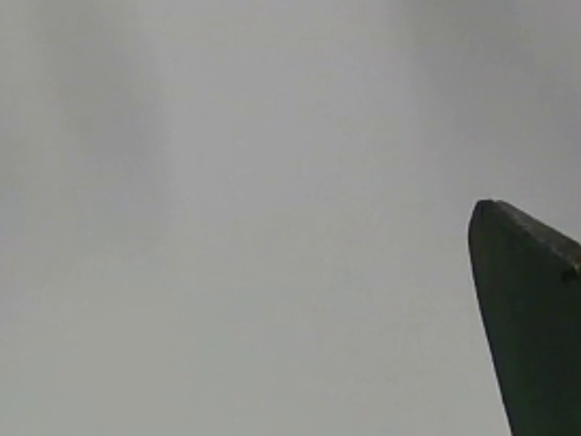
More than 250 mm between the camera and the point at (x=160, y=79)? yes
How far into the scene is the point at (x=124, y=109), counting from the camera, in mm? 326 mm
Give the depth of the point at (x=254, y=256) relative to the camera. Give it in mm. 357 mm
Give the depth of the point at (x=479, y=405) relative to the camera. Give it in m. 0.416 m
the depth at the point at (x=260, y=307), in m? 0.360 m
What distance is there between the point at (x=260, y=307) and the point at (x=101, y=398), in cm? 7.5 cm
